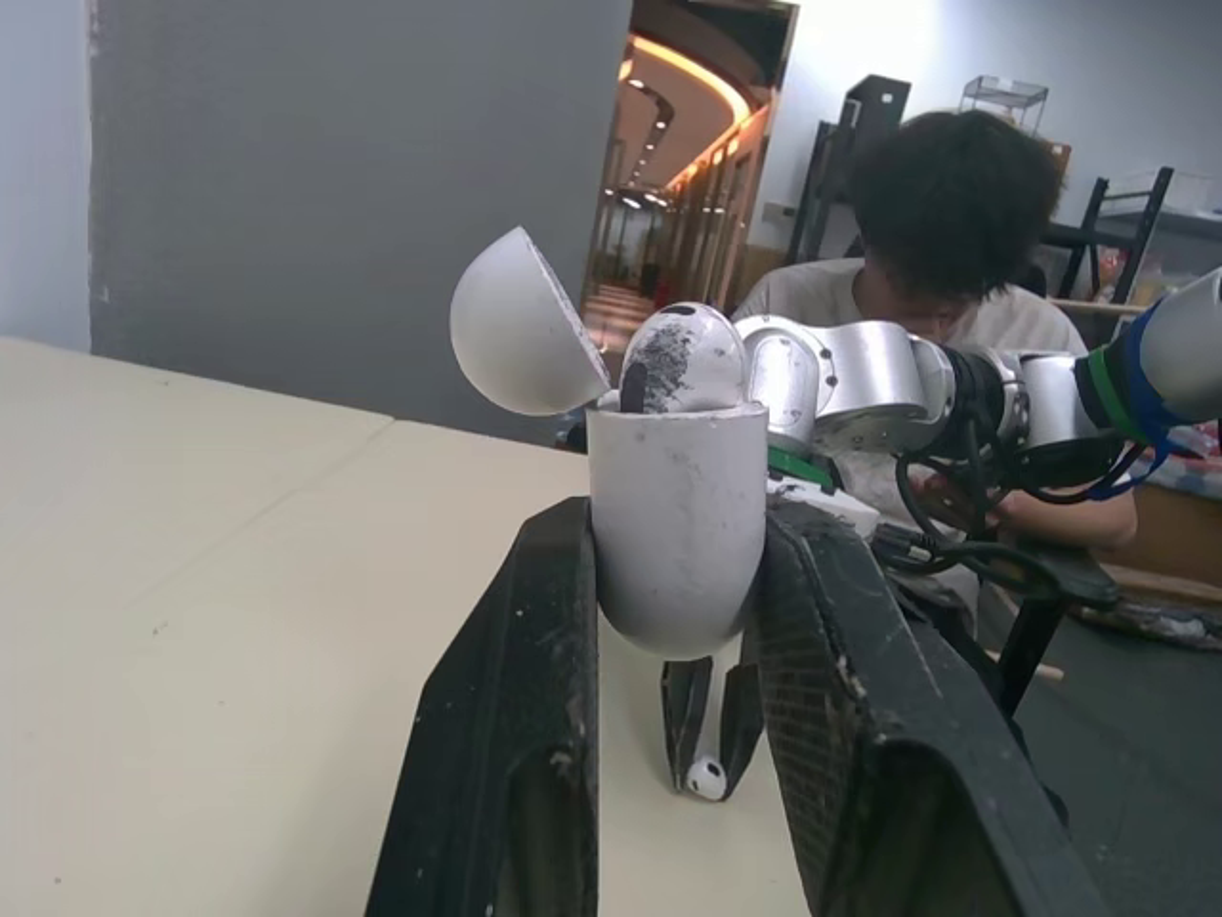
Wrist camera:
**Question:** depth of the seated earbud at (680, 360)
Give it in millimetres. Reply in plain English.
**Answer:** Seen from the camera, the seated earbud at (680, 360) lies at a depth of 81 mm.

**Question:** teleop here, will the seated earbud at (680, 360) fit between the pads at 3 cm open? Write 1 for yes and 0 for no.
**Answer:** 1

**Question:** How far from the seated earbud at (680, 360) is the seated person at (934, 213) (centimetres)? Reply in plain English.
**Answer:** The distance separating the seated person at (934, 213) and the seated earbud at (680, 360) is roughly 83.2 cm.

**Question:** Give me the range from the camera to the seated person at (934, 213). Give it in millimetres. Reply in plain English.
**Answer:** From the viewpoint of this photo, the seated person at (934, 213) is 798 mm away.

